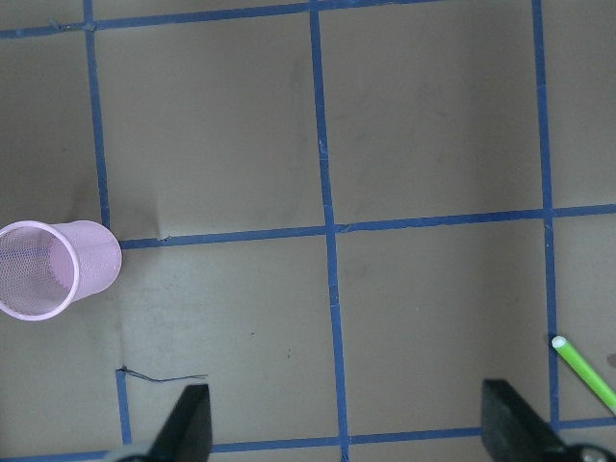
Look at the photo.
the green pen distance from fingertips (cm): 42.0
